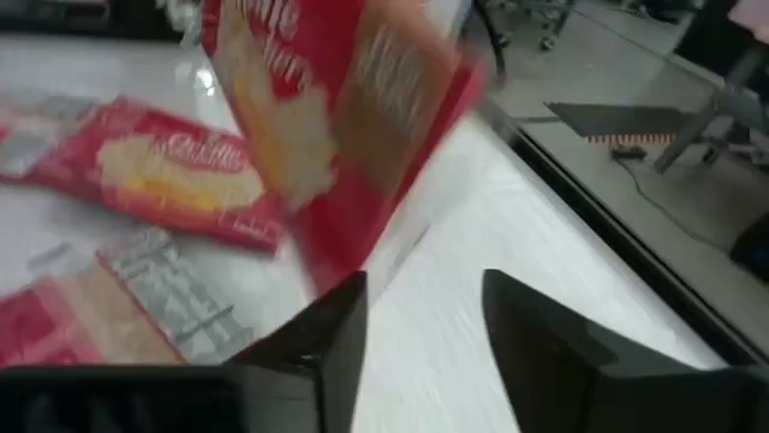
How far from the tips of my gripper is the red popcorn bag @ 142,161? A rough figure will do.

24 centimeters, roughly.

